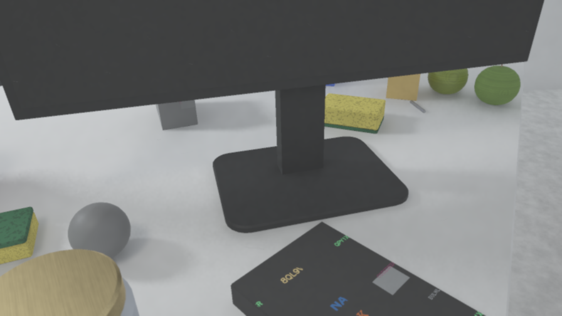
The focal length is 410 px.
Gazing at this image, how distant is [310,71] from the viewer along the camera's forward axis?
45.5cm

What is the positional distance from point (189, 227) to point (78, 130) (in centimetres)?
34.6

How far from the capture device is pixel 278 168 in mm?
536

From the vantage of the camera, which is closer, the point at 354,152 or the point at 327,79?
the point at 327,79

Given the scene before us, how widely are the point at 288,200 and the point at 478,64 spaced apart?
28.9cm

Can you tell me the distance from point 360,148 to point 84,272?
1.381ft

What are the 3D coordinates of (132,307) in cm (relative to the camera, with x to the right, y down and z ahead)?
(-8.4, 8.4, 23.2)

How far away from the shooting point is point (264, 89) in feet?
1.485

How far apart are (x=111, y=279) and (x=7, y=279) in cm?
5.8

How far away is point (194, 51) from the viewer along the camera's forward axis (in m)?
0.413

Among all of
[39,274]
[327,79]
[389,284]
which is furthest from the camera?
[327,79]

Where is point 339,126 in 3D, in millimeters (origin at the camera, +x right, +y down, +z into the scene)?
(93, -49, 655)

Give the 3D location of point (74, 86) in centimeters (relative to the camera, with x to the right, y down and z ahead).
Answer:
(-20.0, -7.0, 40.0)

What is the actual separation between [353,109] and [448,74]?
221 mm

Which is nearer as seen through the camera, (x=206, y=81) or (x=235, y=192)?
(x=206, y=81)

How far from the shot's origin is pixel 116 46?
39.3cm

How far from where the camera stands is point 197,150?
0.607 meters

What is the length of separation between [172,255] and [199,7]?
24.5 cm

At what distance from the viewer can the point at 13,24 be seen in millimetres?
363

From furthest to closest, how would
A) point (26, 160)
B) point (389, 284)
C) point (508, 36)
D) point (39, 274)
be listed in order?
point (26, 160)
point (508, 36)
point (389, 284)
point (39, 274)

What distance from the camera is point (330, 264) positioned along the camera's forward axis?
0.365 m

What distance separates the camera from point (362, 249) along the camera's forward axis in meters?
0.381

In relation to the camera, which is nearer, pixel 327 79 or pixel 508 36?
pixel 327 79
